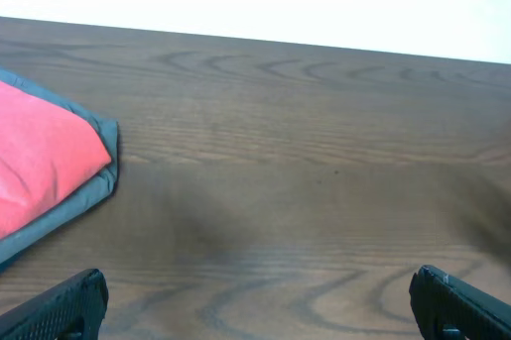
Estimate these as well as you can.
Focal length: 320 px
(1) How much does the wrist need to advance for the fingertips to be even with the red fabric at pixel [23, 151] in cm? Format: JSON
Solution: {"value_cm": 21.5}
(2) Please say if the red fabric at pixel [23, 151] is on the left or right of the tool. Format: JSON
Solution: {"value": "left"}
